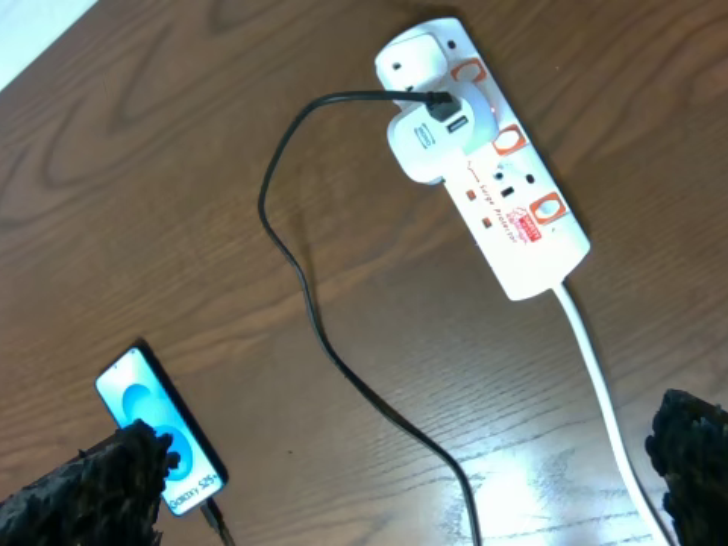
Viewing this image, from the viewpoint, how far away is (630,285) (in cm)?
33.3

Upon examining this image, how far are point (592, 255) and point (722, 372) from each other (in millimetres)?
115

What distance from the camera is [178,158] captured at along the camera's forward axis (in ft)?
1.477

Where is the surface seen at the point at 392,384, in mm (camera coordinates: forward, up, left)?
(399, -90, -23)

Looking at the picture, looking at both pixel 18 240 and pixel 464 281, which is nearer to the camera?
pixel 464 281

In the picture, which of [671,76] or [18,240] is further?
[18,240]

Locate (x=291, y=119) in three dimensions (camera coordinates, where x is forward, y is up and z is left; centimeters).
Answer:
(40.9, 12.7, 5.9)

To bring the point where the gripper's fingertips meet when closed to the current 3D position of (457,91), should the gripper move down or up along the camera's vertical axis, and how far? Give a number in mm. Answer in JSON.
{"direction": "up", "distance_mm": 148}

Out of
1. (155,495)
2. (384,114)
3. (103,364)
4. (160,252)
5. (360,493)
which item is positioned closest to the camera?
(155,495)

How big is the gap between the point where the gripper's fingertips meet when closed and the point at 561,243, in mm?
266

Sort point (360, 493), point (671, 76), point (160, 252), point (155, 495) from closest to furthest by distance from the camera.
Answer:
point (155, 495) < point (671, 76) < point (360, 493) < point (160, 252)

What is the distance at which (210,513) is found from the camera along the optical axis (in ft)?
1.541

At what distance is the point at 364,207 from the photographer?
39.4 cm

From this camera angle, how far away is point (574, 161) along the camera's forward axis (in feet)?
1.112

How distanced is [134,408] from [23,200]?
0.244 meters

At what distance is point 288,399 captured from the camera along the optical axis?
0.433m

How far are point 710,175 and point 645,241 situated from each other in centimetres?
5.8

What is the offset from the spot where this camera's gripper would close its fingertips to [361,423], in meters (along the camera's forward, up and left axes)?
(0.316, -0.091, 0.006)

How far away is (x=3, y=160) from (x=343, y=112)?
378 millimetres

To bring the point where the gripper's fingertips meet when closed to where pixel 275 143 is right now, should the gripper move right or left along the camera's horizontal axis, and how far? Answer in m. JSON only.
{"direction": "left", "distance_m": 0.078}

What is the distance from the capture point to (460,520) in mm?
389

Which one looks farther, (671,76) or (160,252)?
(160,252)

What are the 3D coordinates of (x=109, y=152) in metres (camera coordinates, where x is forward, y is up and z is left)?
(0.476, 0.115, 0.240)

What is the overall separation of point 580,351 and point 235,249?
293 mm

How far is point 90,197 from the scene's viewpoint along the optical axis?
1.604ft

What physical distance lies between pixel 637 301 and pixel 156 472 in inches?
13.03

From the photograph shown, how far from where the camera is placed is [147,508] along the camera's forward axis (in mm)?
90
